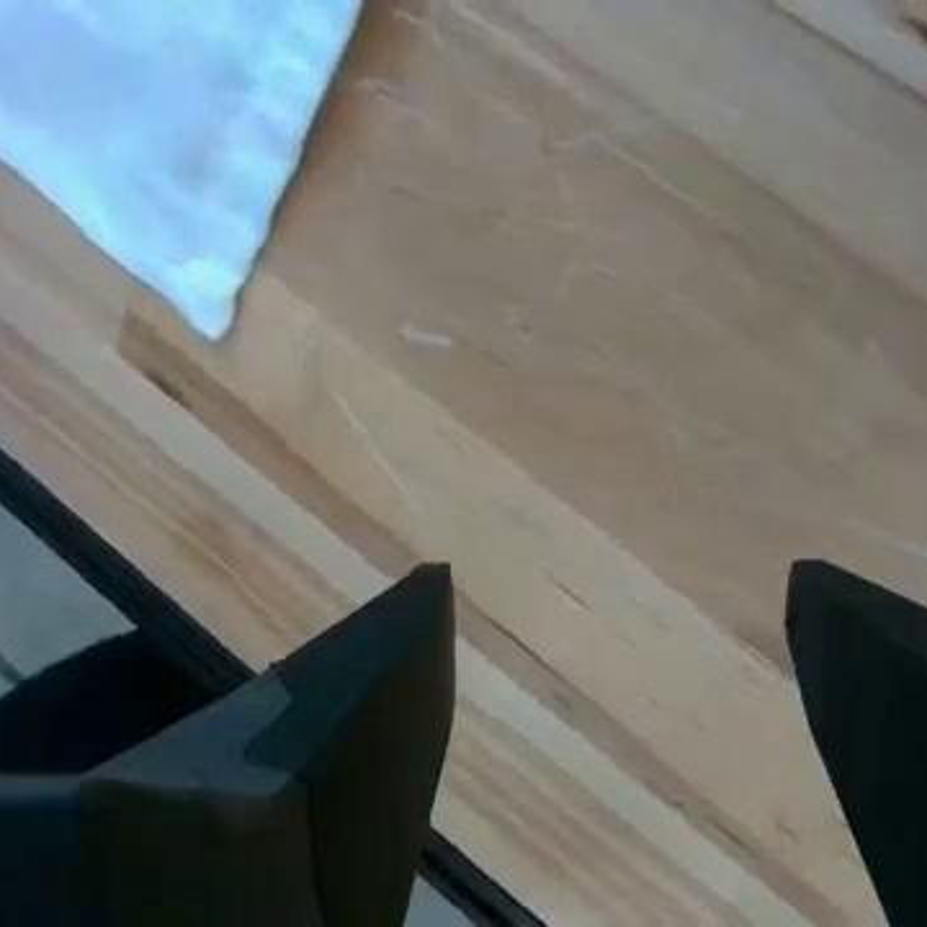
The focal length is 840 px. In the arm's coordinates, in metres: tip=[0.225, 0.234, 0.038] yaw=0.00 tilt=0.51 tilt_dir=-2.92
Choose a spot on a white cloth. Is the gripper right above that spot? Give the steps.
White cloth: at (142, 101)
Where the gripper would land: (746, 479)
Gap right in the picture ≈ -0.126 m
Gap up in the picture ≈ 0.055 m
Picture right, in the arm's axes = (cos(yaw), sin(yaw)) = (cos(0.00), sin(0.00)) = (1.000, 0.000)
Picture up, in the arm's axes = (-sin(yaw), cos(yaw)) = (0.000, 1.000)
Move = gap right × picture right + gap up × picture up = -0.126 × (1.000, 0.000) + 0.055 × (0.000, 1.000) = (-0.126, 0.055) m
Target = tip + move = (0.225, 0.234) + (-0.126, 0.055) = (0.099, 0.289) m
Length of the move = √((-0.126)² + 0.055²) = 0.137 m
Lined up (within 0.02 m)? 0.137 ≥ 0.02, so no
